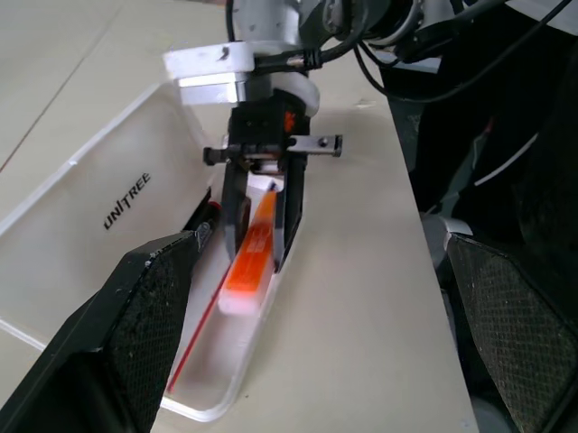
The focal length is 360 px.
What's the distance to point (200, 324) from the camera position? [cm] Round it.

It's 24 centimeters away.

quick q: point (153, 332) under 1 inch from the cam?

No

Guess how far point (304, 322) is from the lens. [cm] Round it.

It's 26 centimeters away.

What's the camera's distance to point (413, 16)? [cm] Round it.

Its depth is about 29 centimeters.

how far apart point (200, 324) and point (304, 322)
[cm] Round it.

I'd say 7 centimeters.

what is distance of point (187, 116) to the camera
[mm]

It's roughly 293 millimeters from the lens.

